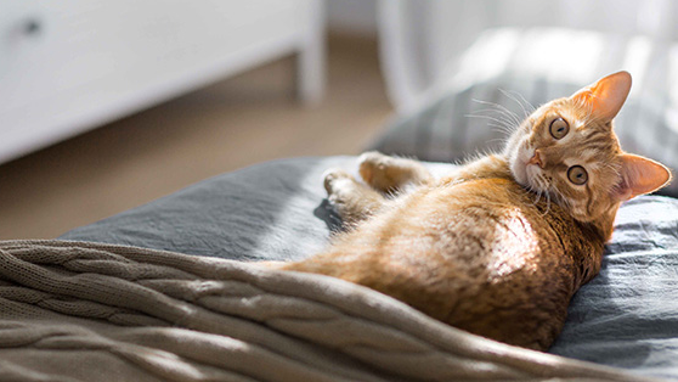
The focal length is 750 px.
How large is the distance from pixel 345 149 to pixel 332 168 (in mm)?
1459

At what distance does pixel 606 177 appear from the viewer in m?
1.18

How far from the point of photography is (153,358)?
0.76 metres

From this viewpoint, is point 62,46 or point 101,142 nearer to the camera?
point 62,46

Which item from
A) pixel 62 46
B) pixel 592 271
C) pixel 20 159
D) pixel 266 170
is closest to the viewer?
pixel 592 271

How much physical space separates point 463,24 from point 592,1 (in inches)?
20.9

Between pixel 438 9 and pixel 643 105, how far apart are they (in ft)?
5.01

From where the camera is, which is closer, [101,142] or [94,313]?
[94,313]

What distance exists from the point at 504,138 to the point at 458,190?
61cm

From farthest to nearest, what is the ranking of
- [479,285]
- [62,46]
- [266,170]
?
[62,46]
[266,170]
[479,285]

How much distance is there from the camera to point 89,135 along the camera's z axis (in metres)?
2.84

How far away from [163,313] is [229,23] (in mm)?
2116

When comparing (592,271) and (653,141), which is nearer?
(592,271)

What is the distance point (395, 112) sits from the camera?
10.6 ft

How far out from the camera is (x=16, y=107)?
199 centimetres

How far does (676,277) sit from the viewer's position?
3.34ft

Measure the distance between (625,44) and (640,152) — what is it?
28.0 inches

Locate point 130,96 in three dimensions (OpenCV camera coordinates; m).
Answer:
(-0.67, -0.30, 2.40)

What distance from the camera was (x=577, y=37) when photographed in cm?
224

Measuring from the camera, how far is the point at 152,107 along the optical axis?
3.18 meters

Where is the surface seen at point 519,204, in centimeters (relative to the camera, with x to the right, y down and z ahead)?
(27, 2, 111)

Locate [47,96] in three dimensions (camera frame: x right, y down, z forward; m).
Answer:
(-0.82, -0.26, 2.08)

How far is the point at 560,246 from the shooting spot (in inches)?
39.9
